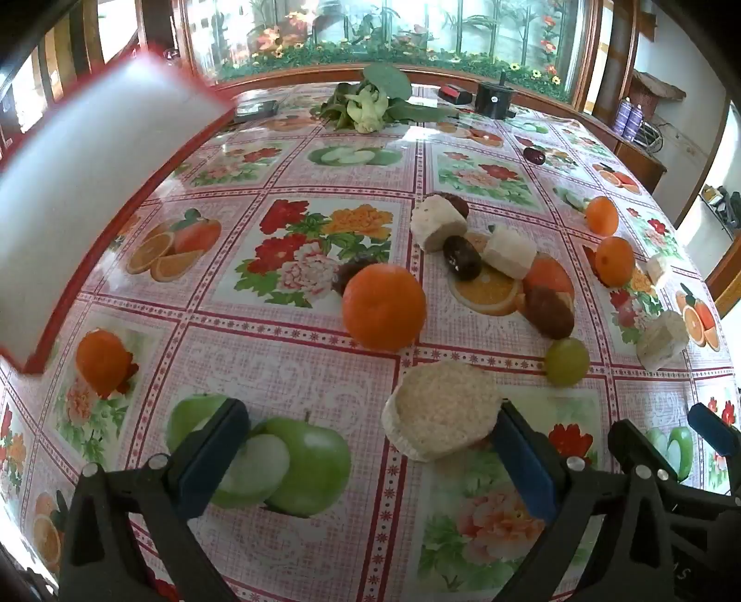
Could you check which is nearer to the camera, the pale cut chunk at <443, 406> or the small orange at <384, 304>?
pale cut chunk
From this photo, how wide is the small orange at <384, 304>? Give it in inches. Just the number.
1.4
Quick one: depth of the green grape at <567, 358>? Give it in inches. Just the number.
4.2
